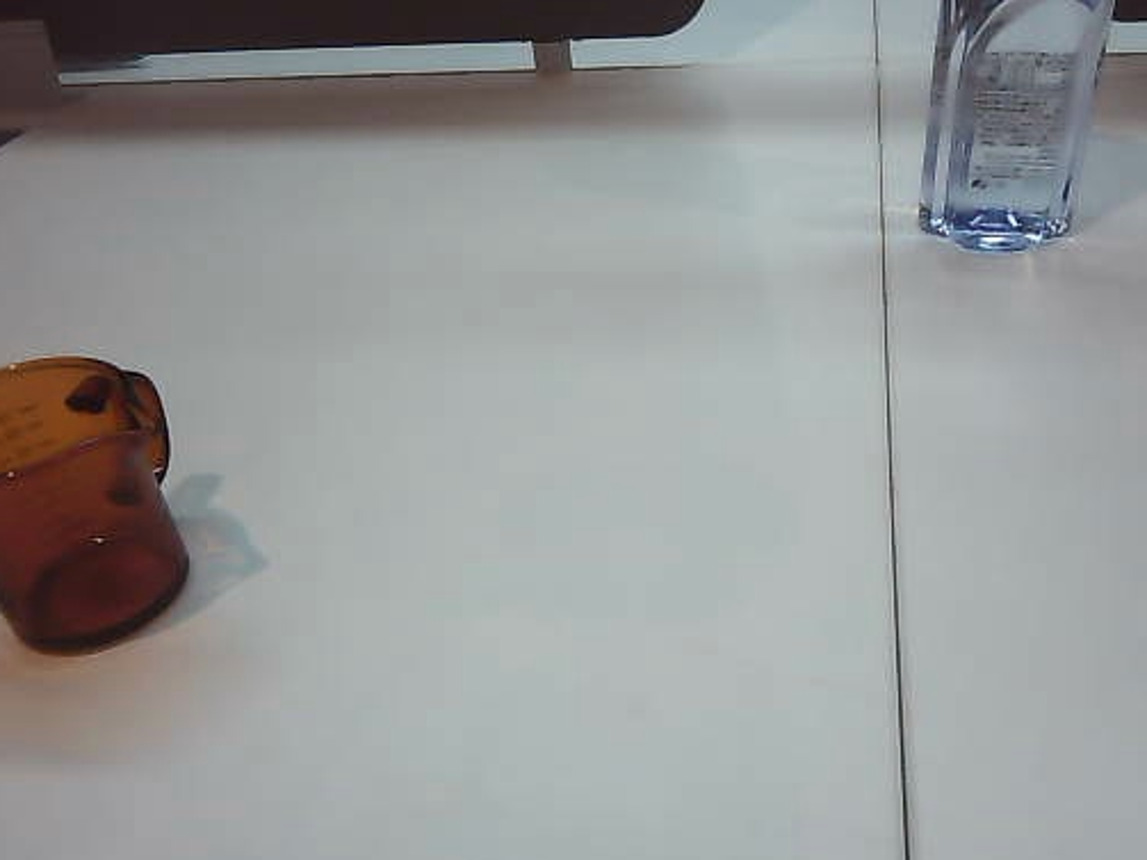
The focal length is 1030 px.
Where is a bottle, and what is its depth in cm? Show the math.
Location: (1022, 23)
Edges: (932, 91), (1090, 112)
Size in the image = sqrt((1090 - 932)^2 + (112 - 91)^2) = 159 px
Physical size: about 5.9 cm
Depth = focal length * physical size / size in the image = 1030 * 5.9 / 159 = 38.2 cm
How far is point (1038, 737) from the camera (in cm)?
24.0
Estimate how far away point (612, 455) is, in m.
0.34
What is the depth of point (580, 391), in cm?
37.1
